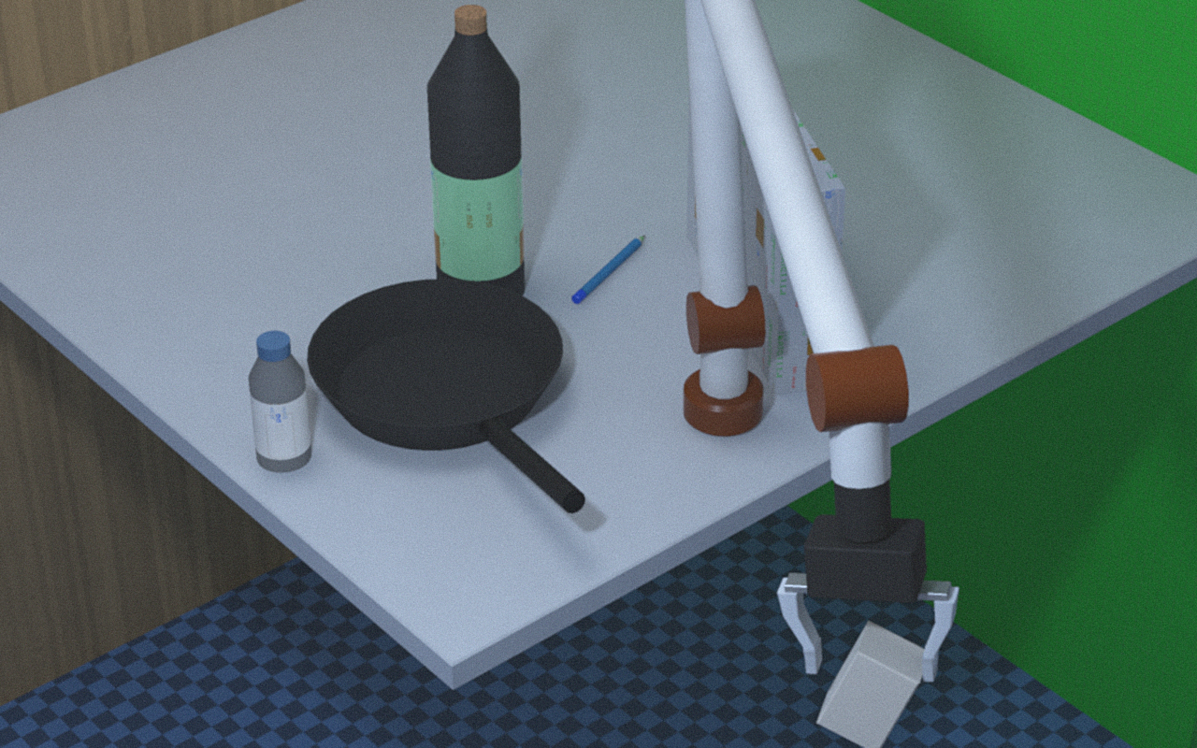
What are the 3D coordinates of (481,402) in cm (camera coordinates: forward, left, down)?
(248.6, 11.0, 2.7)

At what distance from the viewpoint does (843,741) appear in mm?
3282

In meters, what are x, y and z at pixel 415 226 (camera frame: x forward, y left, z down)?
(2.740, 0.189, -0.152)

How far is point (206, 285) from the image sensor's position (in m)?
2.654

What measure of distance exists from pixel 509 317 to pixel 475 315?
0.121 ft

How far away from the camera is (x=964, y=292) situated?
2.638 metres

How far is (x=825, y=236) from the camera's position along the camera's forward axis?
199.8 cm

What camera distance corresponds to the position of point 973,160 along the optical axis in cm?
284.0

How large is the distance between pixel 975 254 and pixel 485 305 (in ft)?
1.670

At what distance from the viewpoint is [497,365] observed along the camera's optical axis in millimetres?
2535

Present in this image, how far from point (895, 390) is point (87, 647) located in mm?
1771

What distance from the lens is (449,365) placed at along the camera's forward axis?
99.81 inches

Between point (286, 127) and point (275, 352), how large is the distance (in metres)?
0.617

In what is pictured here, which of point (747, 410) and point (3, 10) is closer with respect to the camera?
point (747, 410)

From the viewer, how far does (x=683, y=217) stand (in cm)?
275.2

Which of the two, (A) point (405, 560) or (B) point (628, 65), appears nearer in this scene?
(A) point (405, 560)

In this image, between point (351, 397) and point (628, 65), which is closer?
point (351, 397)
